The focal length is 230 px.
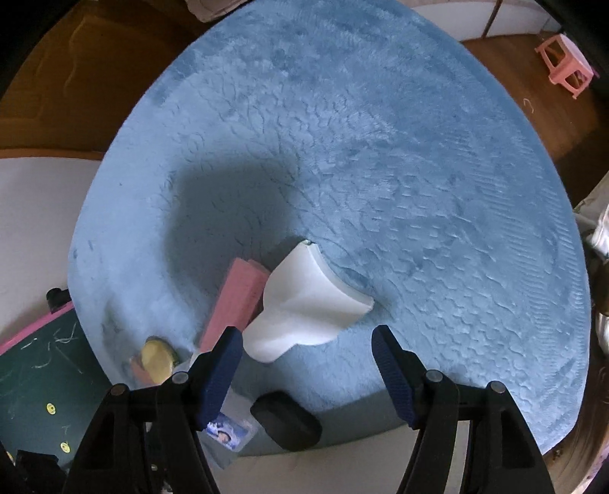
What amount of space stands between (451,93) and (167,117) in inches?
8.86

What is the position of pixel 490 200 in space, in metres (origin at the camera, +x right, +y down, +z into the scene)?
(0.108, -0.040, 0.104)

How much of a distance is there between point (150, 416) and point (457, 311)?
16.3 centimetres

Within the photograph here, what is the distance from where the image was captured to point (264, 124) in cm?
13.2

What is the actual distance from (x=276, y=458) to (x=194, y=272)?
19.2cm

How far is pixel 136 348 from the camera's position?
21.6 cm

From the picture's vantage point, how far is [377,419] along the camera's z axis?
0.483ft

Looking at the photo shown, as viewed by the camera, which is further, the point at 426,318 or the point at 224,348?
the point at 426,318

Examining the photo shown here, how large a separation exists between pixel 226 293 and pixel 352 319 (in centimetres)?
7.7

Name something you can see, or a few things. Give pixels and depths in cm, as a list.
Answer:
- pink bar (236, 300): 13.7 cm
- white curvy case (305, 304): 12.8 cm

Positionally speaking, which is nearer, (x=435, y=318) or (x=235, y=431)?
(x=435, y=318)

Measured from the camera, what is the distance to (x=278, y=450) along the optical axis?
0.599 feet

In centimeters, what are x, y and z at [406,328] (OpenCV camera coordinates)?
(6.0, 3.6, 13.1)

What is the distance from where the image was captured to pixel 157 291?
0.183 metres

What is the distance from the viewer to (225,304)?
5.54 inches

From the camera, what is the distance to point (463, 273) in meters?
0.117

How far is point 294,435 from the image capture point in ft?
0.478

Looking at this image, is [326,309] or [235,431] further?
[235,431]
